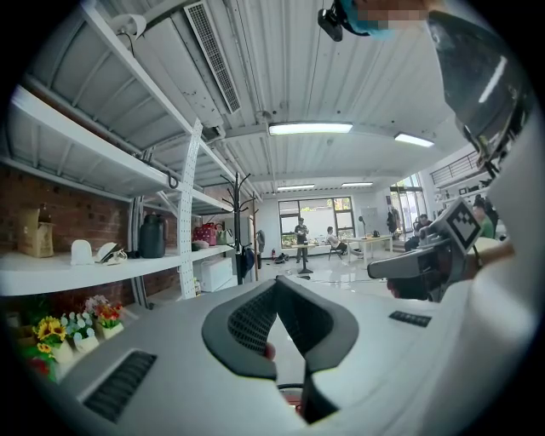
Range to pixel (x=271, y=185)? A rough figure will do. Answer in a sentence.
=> The range from the camera to pixel (x=271, y=185) is 15 ft.
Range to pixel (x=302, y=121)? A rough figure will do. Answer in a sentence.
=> The range from the camera to pixel (x=302, y=121) is 5 ft.
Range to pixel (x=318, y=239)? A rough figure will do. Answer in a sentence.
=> The range from the camera to pixel (x=318, y=239) is 16 ft.
